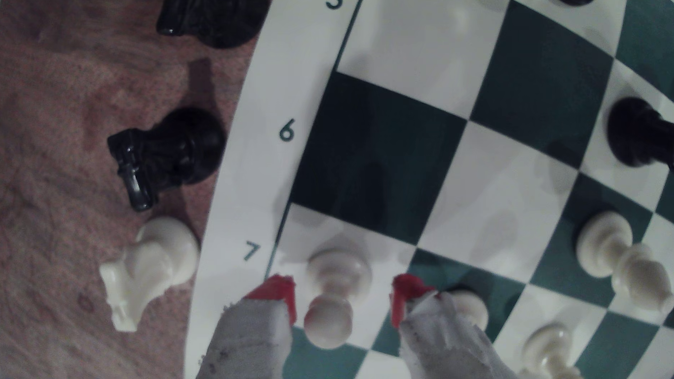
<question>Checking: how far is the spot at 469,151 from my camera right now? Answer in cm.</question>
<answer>11.2 cm</answer>
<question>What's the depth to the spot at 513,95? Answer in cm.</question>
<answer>10.7 cm</answer>
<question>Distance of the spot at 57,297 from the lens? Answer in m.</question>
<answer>0.140 m</answer>
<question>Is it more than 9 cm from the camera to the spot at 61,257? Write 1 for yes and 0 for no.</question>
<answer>1</answer>
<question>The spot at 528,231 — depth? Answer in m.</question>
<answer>0.116 m</answer>
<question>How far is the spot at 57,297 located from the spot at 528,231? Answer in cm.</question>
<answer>17.6 cm</answer>
